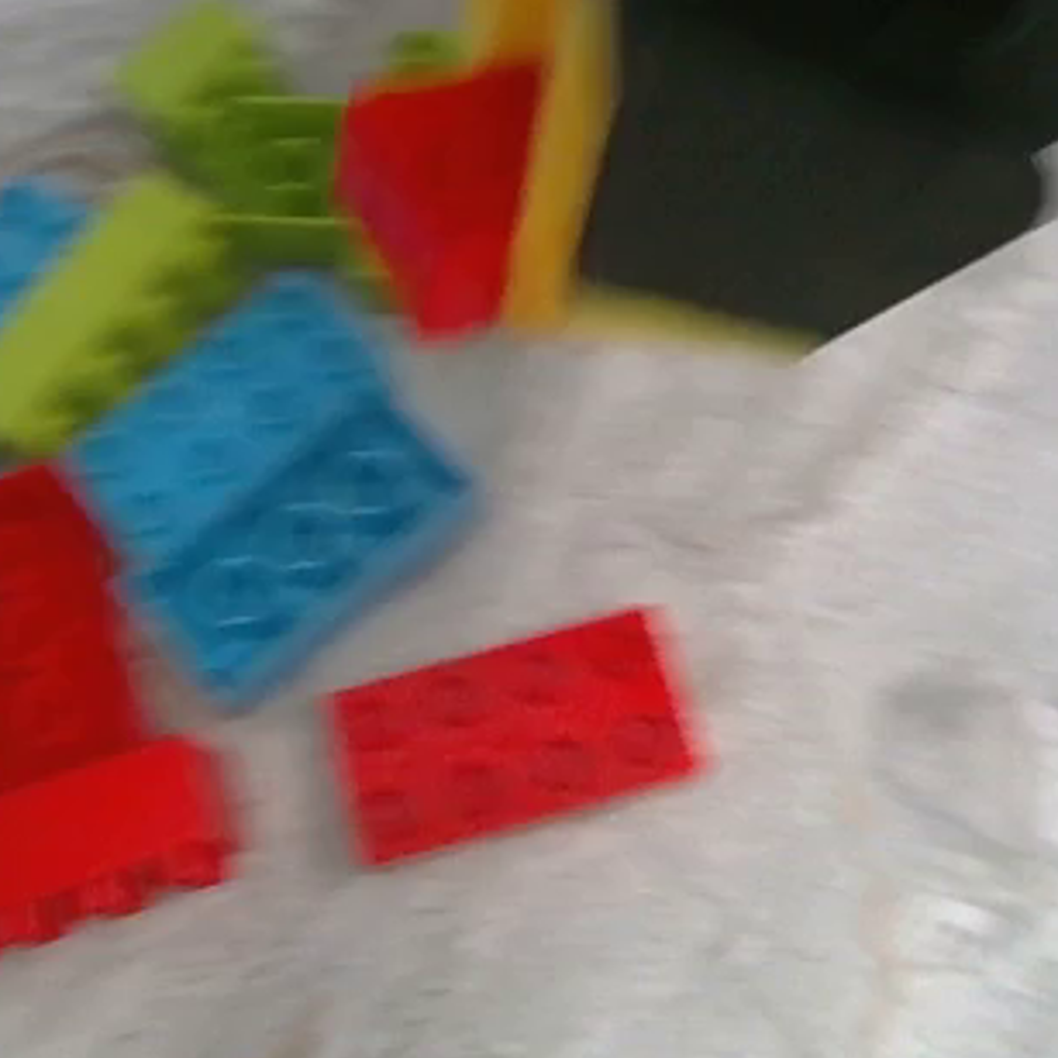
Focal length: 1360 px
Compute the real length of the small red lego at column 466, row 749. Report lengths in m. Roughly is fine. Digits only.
0.06
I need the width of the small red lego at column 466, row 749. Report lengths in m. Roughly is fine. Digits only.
0.03
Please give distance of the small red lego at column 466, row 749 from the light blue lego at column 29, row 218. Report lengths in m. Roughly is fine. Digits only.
0.15
